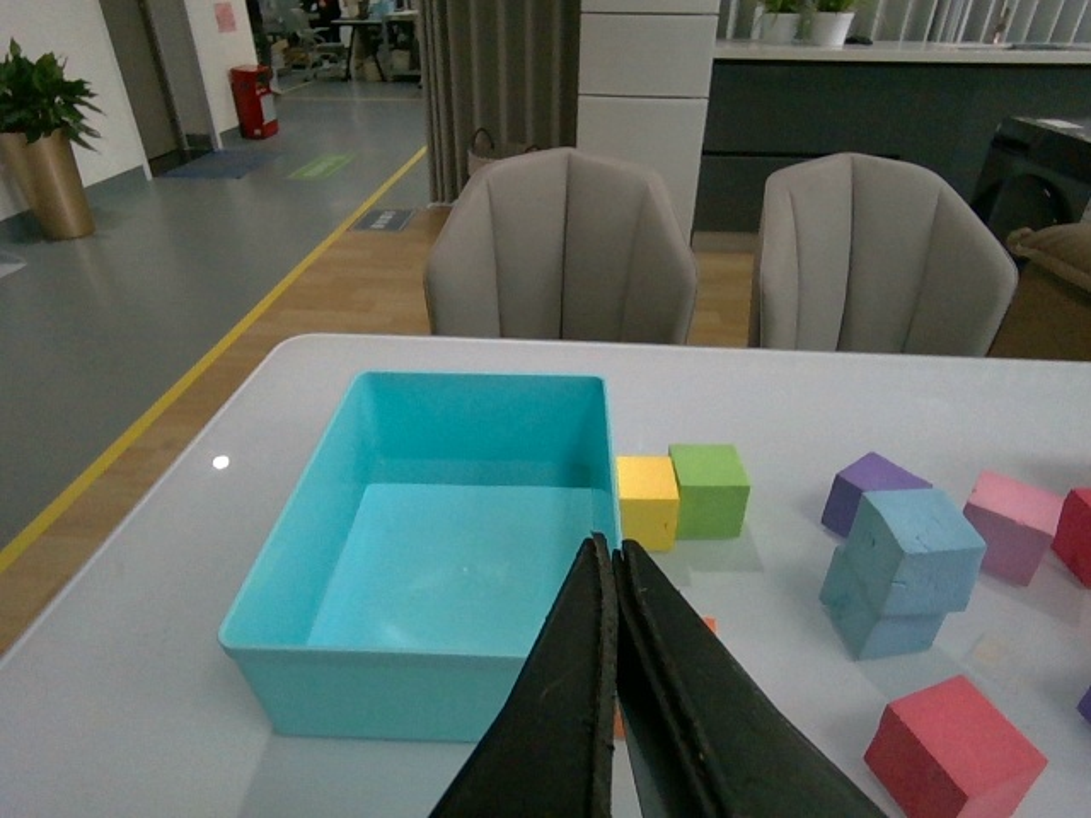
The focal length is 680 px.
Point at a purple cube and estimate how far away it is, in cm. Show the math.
Pixel: (873, 472)
Endpoints: (822, 515), (901, 468)
Size in pixels = sqrt((901 - 822)^2 + (515 - 468)^2) = 92 px
Real size: about 7.7 cm
Depth = focal length * real size / size in pixels = 680 * 7.7 / 92 = 56.9 cm
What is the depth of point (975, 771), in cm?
36.1
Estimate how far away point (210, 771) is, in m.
0.418
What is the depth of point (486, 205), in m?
1.061
